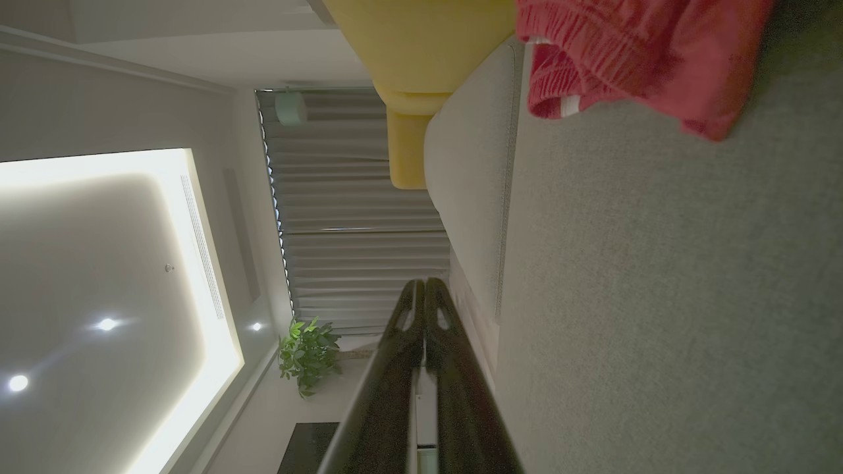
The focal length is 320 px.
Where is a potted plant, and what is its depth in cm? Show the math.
Pixel: (308, 347)
Opposite edges: (278, 361), (336, 355)
Size in the image = sqrt((336 - 278)^2 + (361 - 355)^2) = 58 px
Physical size ≈ 58.9 cm
Depth = focal length * physical size / size in the image = 320 * 58.9 / 58 = 325.0 cm
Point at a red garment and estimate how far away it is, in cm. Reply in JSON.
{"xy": [662, 53], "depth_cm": 11.5}
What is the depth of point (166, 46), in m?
1.67
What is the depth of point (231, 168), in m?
3.29
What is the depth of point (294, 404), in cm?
314.7
